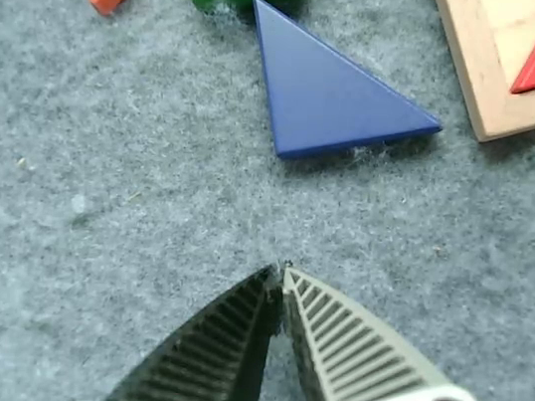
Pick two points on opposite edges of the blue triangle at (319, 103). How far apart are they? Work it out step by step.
Actual size ≈ 3.3 cm
Edges: (282, 159), (349, 60)
Apparent size = √((349 − 282)² + (159 − 60)²) = 120 px
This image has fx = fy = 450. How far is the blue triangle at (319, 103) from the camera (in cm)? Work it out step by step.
Distance from the camera = focal length × actual size / apparent size = 450 × 3.3 / 120 = 12.4 cm
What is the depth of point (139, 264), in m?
0.14
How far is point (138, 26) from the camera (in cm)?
14.3
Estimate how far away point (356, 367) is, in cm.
8.8
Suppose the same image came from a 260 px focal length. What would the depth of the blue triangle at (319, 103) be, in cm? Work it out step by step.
Distance from the camera = focal length × actual size / apparent size = 260 × 3.3 / 120 = 7.2 cm
